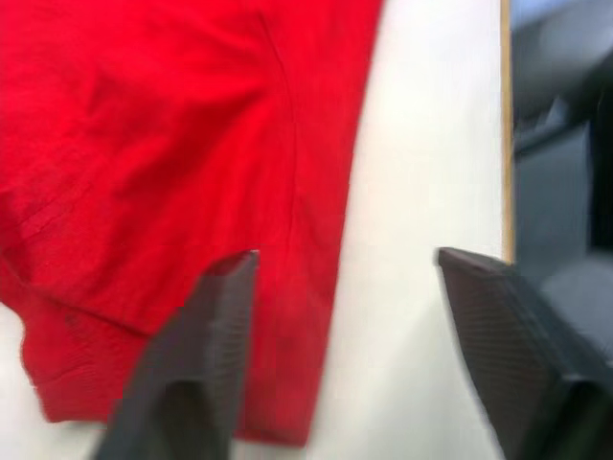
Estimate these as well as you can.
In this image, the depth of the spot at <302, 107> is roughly 14.9 cm.
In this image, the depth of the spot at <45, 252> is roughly 11.5 cm.
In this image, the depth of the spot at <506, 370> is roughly 6.6 cm.
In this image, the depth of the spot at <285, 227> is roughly 12.8 cm.
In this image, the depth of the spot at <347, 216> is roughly 15.5 cm.
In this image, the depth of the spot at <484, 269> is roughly 7.5 cm.
